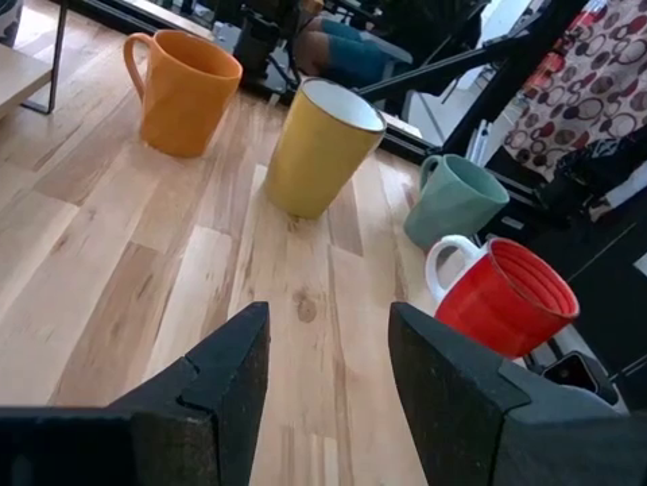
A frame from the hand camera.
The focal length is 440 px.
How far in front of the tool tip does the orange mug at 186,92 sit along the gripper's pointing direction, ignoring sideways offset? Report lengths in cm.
32.9 cm
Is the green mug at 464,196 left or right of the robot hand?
right
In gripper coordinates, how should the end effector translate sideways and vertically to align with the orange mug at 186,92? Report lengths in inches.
left: 4.4 in, up: 2.1 in
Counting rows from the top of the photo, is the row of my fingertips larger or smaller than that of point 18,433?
smaller
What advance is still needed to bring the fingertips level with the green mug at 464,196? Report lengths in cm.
37.2 cm
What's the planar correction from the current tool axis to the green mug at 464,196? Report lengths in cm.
right: 17.4 cm, down: 5.5 cm
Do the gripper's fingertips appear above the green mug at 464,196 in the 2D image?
no
